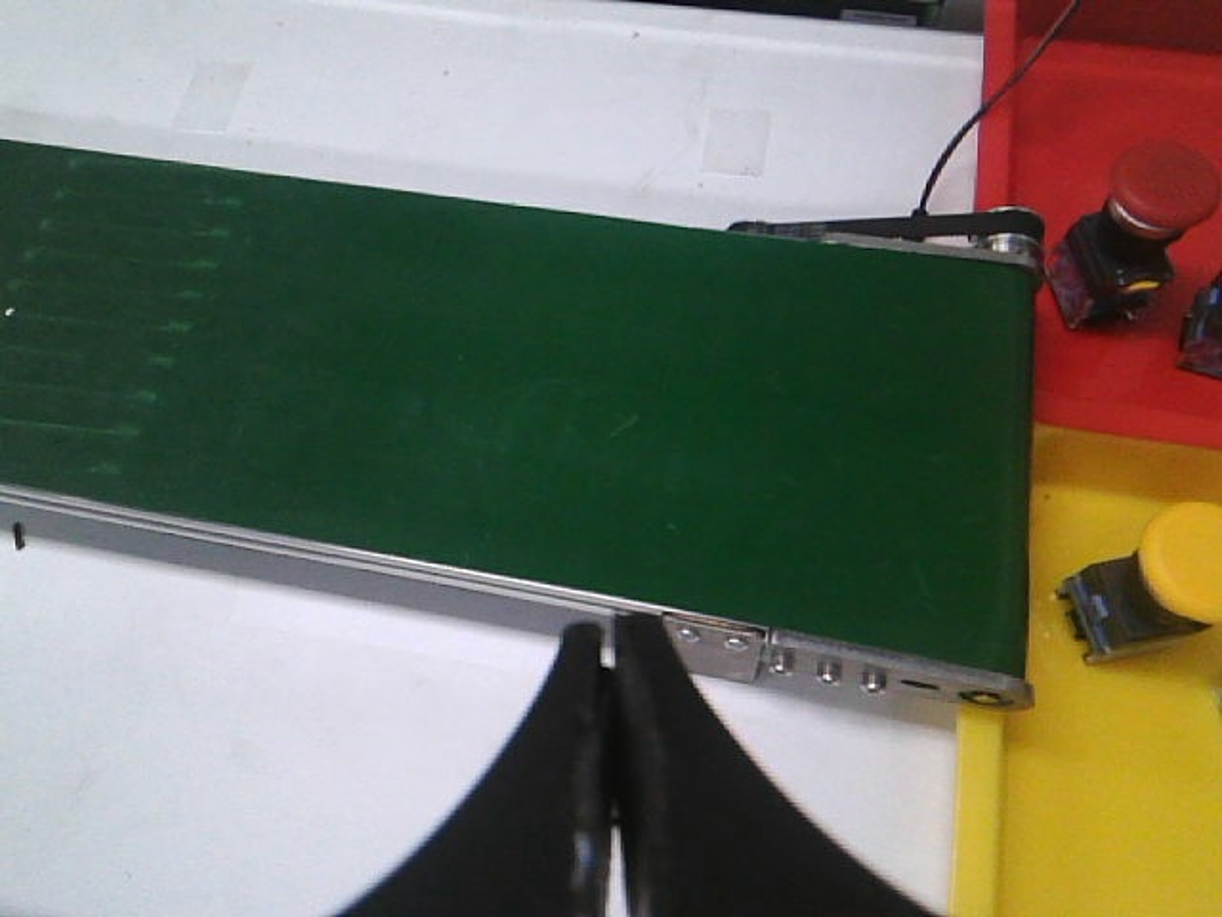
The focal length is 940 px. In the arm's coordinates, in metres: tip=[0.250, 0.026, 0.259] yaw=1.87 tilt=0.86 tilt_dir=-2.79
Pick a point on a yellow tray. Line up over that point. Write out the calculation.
Yellow tray: pixel (1089, 791)
Spot straight below the gripper: (670, 862)
Error right in the image ≈ 0.146 m
Error up in the image ≈ 0.021 m
Image right, in the arm's axes = (cos(yaw), sin(yaw)) = (cos(1.87), sin(1.87)) = (-0.295, 0.956)
Image up, in the arm's axes = (-sin(yaw), cos(yaw)) = (-0.956, -0.295)
Move = error right · image right + error up · image up = 0.146 · (-0.295, 0.956) + 0.021 · (-0.956, -0.295) = (-0.063, 0.133) m
Target = tip + move = (0.250, 0.026) + (-0.063, 0.133) = (0.187, 0.159) m
Distance to move = √((-0.063)² + 0.133²) = 0.147 m
Lined up before the move (within 0.02 m)? 0.147 ≥ 0.02, so no
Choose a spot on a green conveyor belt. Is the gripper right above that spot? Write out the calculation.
Green conveyor belt: pixel (766, 430)
Spot straight below the gripper: (670, 862)
Error right in the image ≈ 0.039 m
Error up in the image ≈ 0.128 m
Image right, in the arm's axes = (cos(yaw), sin(yaw)) = (cos(1.87), sin(1.87)) = (-0.295, 0.956)
Image up, in the arm's axes = (-sin(yaw), cos(yaw)) = (-0.956, -0.295)
Move = error right · image right + error up · image up = 0.039 · (-0.295, 0.956) + 0.128 · (-0.956, -0.295) = (-0.134, 0.000) m
Target = tip + move = (0.250, 0.026) + (-0.134, 0.000) = (0.116, 0.026) m
Distance to move = √((-0.134)² + 0.000²) = 0.134 m
Lined up (within 0.02 m)? 0.134 ≥ 0.02, so no
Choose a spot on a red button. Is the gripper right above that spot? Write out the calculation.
Red button: pixel (1165, 186)
Spot straight below the gripper: (670, 862)
Error right in the image ≈ 0.189 m
Error up in the image ≈ 0.214 m
Image right, in the arm's axes = (cos(yaw), sin(yaw)) = (cos(1.87), sin(1.87)) = (-0.295, 0.956)
Image up, in the arm's axes = (-sin(yaw), cos(yaw)) = (-0.956, -0.295)
Move = error right · image right + error up · image up = 0.189 · (-0.295, 0.956) + 0.214 · (-0.956, -0.295) = (-0.260, 0.118) m
Target = tip + move = (0.250, 0.026) + (-0.260, 0.118) = (-0.010, 0.144) m
Distance to move = √((-0.260)² + 0.118²) = 0.286 m
Lined up (within 0.02 m)? 0.286 ≥ 0.02, so no
